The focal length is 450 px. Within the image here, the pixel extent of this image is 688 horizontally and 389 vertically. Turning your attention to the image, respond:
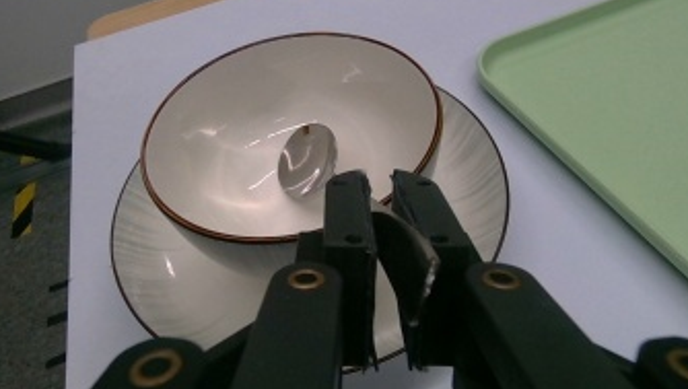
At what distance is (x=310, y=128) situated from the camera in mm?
211

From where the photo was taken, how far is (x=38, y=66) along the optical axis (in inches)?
49.01

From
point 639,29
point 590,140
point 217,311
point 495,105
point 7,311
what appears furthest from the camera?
point 7,311

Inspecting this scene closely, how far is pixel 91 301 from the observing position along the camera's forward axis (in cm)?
21.2

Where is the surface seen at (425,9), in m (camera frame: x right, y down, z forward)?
(0.063, -0.143, 0.343)

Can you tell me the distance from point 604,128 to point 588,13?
10.7 cm

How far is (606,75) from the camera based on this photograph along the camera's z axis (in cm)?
26.9

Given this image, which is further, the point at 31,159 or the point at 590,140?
the point at 31,159

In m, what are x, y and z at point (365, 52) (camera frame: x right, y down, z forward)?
(0.009, -0.063, 0.197)

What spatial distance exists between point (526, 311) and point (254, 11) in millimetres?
367

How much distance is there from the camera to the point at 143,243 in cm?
19.9

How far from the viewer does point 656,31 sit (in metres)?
0.290

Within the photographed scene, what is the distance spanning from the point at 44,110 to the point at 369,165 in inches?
57.76

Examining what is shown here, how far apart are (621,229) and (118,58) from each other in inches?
14.19

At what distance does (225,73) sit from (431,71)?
5.83 inches

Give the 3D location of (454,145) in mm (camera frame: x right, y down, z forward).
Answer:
(54, -24, 220)

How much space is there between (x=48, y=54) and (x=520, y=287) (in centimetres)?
151.2

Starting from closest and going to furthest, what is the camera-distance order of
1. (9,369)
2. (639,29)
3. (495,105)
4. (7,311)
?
(495,105)
(639,29)
(9,369)
(7,311)

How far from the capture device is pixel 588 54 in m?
0.283

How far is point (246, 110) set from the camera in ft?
0.680

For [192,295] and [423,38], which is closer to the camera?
[192,295]

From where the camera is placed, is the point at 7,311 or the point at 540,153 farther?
the point at 7,311

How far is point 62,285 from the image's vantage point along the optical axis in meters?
0.926
